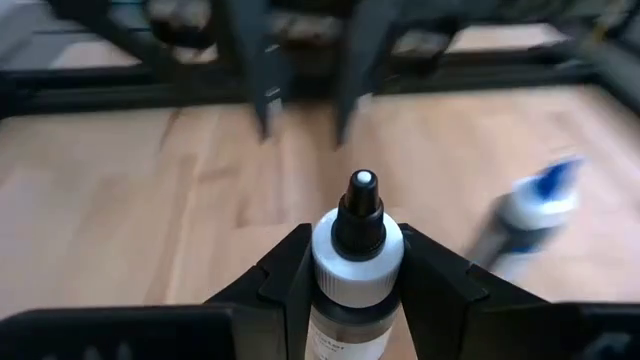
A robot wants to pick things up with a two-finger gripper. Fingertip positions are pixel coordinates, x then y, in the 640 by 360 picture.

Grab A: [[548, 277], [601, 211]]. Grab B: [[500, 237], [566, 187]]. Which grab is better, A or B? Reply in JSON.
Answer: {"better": "B", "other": "misses"}

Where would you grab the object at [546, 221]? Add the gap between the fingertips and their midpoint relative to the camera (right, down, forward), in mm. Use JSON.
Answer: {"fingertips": [[517, 177], [548, 247]], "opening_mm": 49, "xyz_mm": [116, 16, 180]}

